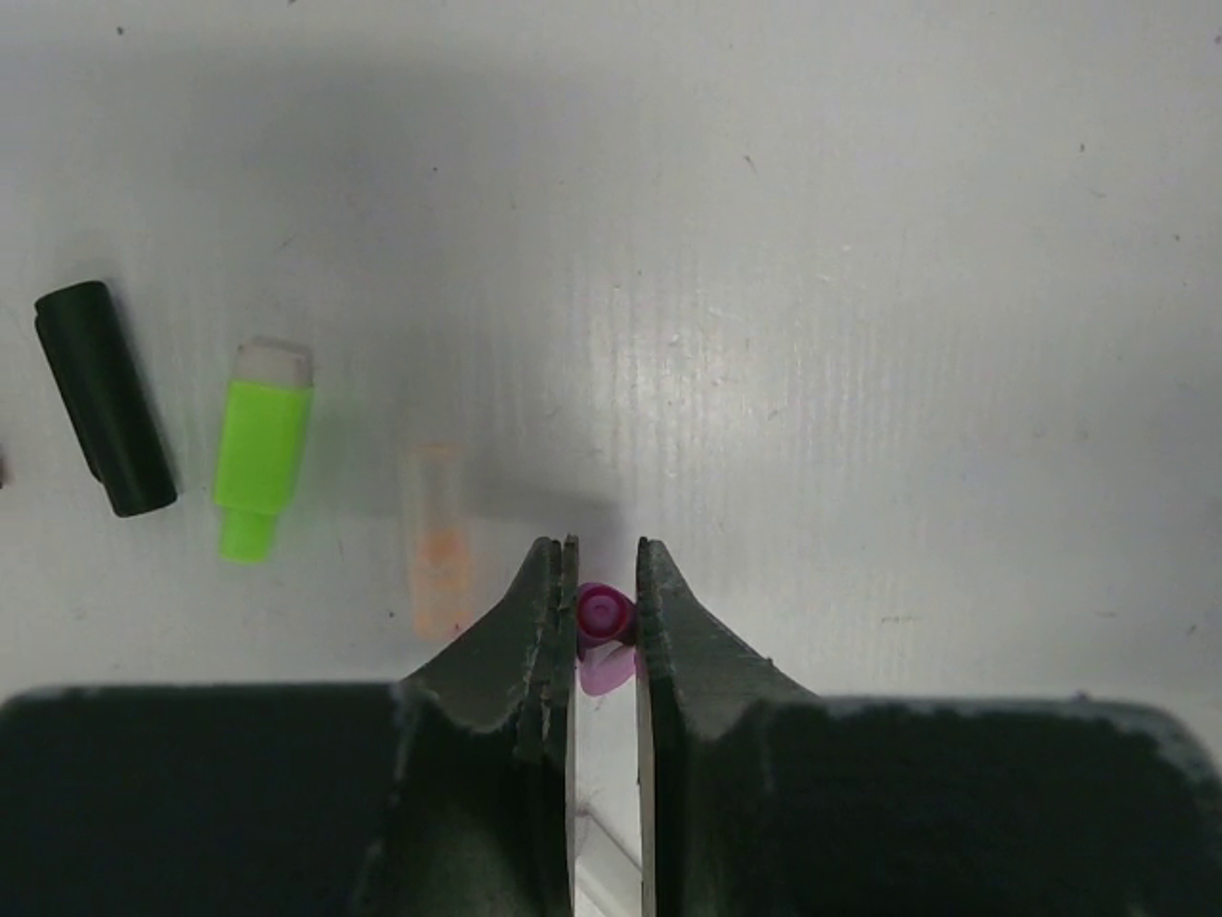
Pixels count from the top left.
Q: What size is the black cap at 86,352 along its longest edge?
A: Around 41 millimetres.
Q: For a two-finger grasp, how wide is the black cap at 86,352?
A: Around 12 millimetres.
